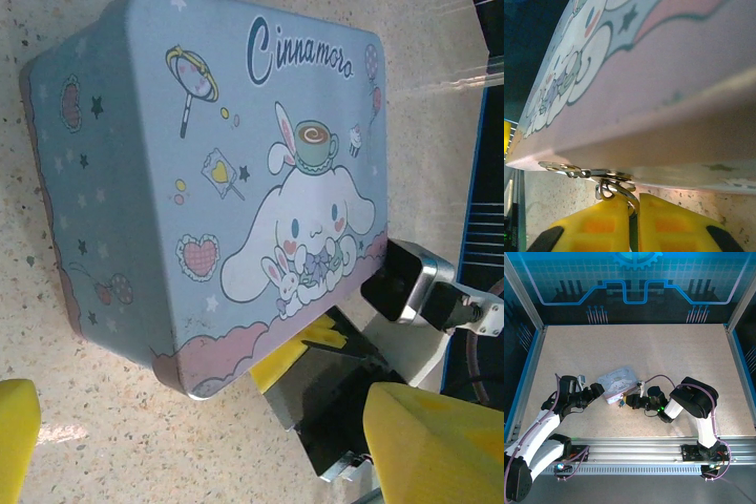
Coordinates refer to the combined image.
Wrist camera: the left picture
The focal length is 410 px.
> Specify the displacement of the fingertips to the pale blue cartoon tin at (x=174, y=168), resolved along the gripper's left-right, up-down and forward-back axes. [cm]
0.8 centimetres to the left, 3.9 centimetres up, 5.2 centimetres forward
